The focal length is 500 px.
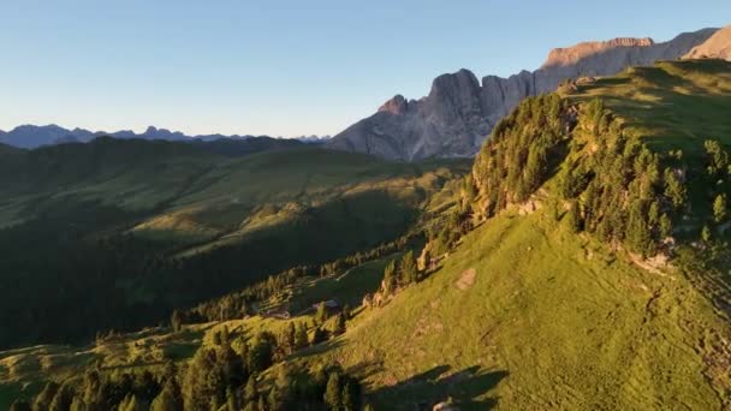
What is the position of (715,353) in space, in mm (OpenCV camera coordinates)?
(50355, 21334, 71625)

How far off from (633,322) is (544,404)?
795 inches

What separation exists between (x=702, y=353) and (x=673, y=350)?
3.56 metres

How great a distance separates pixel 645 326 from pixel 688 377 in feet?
32.1

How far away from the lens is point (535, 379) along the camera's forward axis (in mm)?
79312

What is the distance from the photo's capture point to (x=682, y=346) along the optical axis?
74062mm

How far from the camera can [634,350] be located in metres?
76.7

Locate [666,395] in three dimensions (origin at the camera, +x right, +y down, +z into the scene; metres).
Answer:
(42.06, 26.62, 69.62)

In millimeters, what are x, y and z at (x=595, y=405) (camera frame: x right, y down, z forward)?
(33167, 28837, 71812)

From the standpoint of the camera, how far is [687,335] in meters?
74.7

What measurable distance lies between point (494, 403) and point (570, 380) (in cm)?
1211

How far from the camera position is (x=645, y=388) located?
71500mm

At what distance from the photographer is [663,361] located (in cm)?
7381

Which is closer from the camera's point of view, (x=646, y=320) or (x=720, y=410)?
(x=720, y=410)

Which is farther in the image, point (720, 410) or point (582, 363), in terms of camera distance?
point (582, 363)

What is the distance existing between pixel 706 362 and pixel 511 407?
28172 mm

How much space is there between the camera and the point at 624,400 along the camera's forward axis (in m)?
71.1

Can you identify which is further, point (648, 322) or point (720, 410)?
point (648, 322)

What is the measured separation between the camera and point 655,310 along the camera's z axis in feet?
261

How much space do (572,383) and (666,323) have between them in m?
17.6

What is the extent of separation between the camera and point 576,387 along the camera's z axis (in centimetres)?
7544
